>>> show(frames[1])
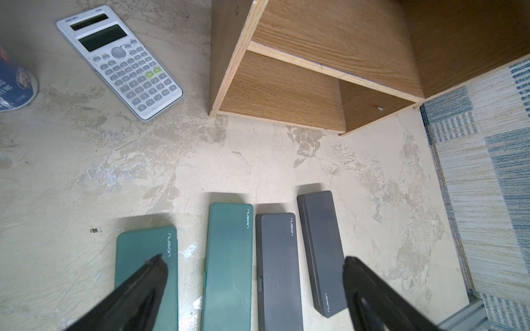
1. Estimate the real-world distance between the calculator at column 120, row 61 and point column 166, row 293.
0.307 m.
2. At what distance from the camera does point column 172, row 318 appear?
0.227 m.
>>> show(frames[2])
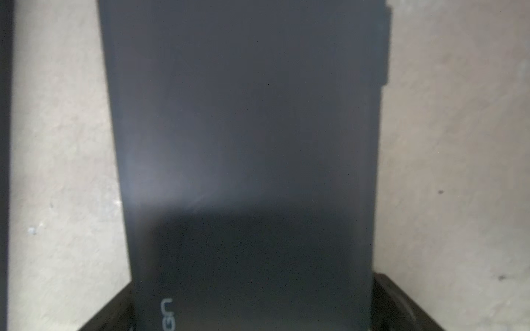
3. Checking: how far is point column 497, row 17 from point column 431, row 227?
0.070 m.
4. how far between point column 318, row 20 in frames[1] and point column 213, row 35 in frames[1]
0.200 m.
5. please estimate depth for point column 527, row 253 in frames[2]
0.097 m.
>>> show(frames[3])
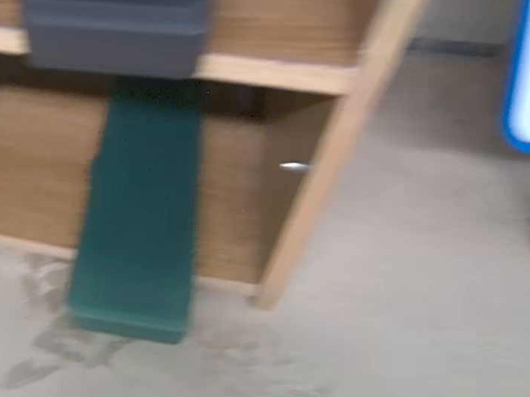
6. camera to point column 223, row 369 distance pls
0.309 m.
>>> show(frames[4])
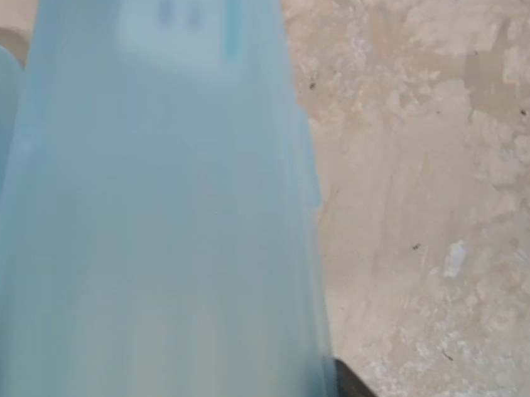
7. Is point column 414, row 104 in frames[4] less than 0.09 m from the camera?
Nope.
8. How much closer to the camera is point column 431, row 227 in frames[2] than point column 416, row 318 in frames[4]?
0.118 m.
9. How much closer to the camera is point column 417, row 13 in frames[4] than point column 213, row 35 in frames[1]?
0.115 m.
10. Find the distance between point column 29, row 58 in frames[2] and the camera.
0.084 m.
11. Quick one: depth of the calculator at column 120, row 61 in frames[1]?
0.273 m.
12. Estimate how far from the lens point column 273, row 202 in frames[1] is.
0.340 m.
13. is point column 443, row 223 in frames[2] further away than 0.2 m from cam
Nope.
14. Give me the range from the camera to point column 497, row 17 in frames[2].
0.079 m.
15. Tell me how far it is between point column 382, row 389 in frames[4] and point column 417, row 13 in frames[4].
0.159 m.
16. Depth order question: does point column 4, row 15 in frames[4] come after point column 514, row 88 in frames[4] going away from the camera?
Nope.
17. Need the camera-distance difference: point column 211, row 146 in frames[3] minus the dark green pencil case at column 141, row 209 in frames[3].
0.079 m.
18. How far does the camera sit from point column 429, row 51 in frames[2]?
0.082 m.
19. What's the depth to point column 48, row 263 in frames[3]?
0.320 m.
